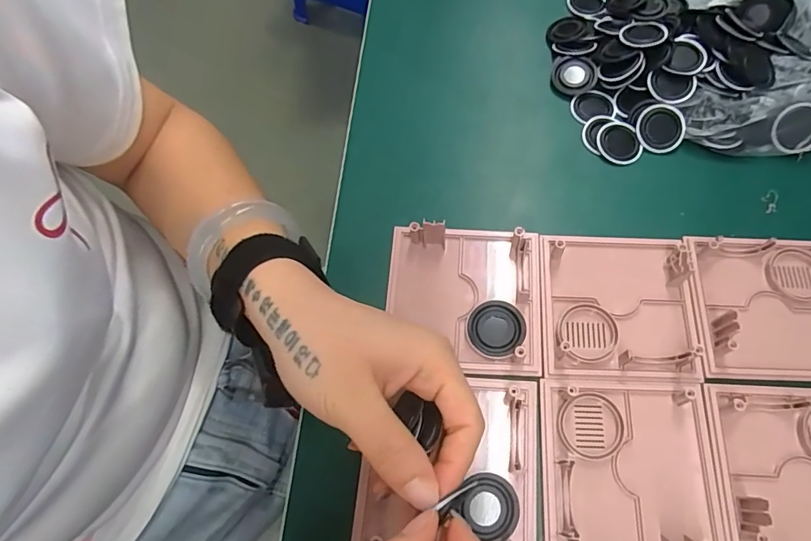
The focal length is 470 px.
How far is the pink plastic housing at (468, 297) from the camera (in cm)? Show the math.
Opposite edges: (386, 301), (541, 300)
Physical span ≈ 10.7 cm
Span in pixels = √((541 - 386)² + (301 - 300)²) = 155 px
Distance from the camera = focal length · physical span / span in pixels = 470 · 10.7 / 155 = 32.4 cm
